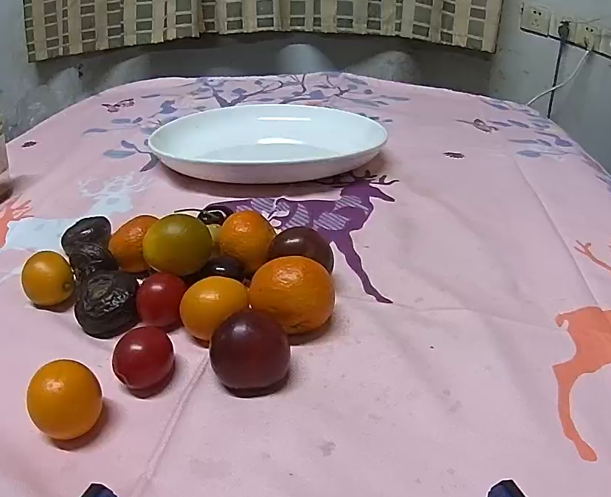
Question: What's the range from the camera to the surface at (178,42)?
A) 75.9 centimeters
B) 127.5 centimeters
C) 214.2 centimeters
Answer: B)

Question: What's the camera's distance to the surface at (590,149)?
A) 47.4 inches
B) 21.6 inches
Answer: A)

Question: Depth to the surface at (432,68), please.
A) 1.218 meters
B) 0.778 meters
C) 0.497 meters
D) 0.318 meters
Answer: A)

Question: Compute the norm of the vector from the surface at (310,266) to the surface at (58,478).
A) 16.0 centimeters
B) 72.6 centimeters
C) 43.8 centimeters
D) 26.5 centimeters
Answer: A)

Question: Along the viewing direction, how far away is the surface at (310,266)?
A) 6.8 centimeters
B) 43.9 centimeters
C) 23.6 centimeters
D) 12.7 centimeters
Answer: C)

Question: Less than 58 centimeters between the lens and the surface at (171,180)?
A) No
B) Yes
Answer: B)

